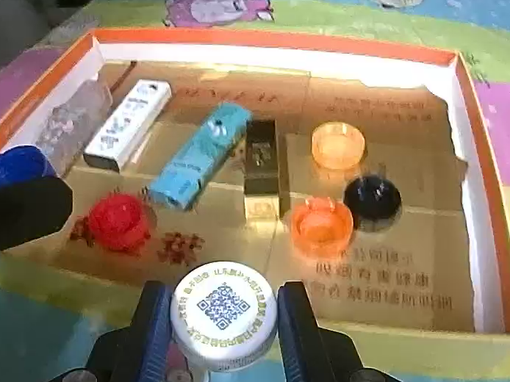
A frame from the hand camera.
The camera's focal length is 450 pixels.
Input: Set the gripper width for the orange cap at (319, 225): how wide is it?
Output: 3 centimeters
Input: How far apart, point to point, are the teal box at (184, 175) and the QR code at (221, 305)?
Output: 13 centimeters
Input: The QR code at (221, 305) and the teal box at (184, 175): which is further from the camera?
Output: The teal box
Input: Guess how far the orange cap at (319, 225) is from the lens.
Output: 22 centimeters
